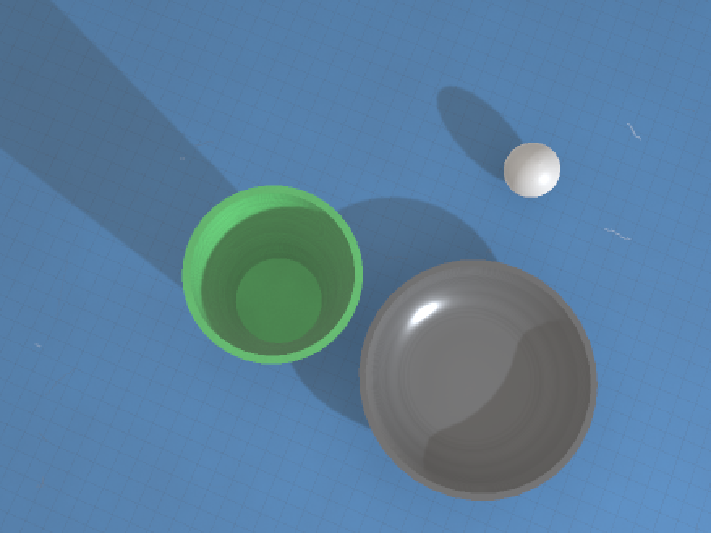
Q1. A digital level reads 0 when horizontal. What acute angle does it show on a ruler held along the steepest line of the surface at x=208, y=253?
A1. 83°.

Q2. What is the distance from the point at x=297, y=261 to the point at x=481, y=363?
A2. 100 mm.

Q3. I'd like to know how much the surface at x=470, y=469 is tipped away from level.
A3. 41°.

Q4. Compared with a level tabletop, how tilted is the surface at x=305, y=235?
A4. 83°.

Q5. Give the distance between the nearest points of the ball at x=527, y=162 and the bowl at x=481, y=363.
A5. 38 mm.

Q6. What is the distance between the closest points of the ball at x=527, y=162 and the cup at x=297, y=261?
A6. 97 mm.

